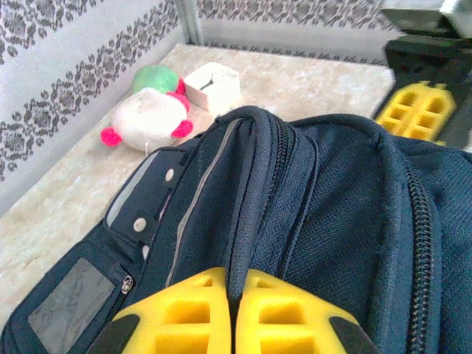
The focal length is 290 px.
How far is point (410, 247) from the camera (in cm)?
9.4
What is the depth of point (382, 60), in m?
0.64
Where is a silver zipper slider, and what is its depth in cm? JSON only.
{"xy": [127, 284], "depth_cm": 30.2}
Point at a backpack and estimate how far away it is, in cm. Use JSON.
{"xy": [352, 212], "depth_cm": 10.8}
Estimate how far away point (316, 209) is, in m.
0.11
